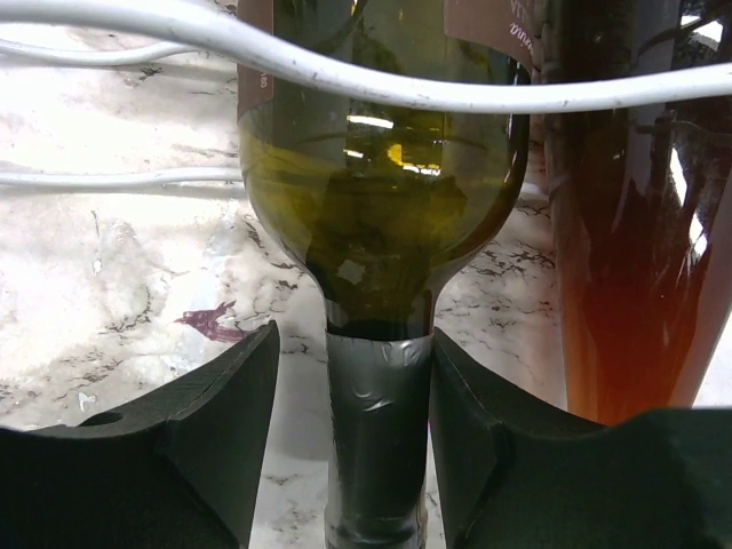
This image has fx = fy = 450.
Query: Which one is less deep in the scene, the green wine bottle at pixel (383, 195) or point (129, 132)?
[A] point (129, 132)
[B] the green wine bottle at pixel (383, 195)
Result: B
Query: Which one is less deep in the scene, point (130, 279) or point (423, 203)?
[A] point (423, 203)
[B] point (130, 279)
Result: A
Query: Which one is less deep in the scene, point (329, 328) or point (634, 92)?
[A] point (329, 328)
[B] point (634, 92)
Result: B
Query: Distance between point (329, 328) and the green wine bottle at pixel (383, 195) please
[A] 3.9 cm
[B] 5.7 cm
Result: A
